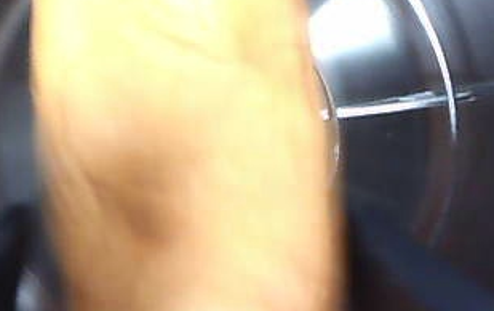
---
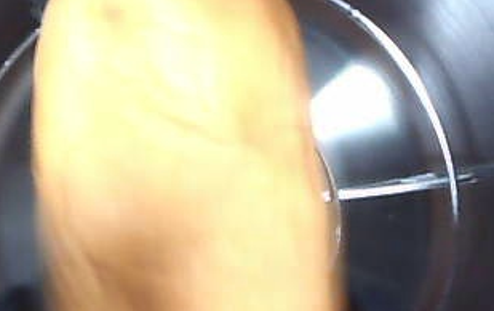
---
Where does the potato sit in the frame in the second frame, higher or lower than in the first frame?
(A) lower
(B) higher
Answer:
A
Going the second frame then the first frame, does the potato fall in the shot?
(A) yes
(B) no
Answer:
B
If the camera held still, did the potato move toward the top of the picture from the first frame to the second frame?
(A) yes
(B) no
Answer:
B
